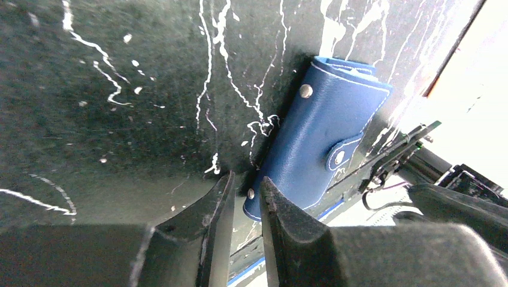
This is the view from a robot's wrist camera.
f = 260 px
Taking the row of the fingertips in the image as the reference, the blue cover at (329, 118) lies above it.
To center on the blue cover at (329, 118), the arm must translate right.
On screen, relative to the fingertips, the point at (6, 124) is higher.
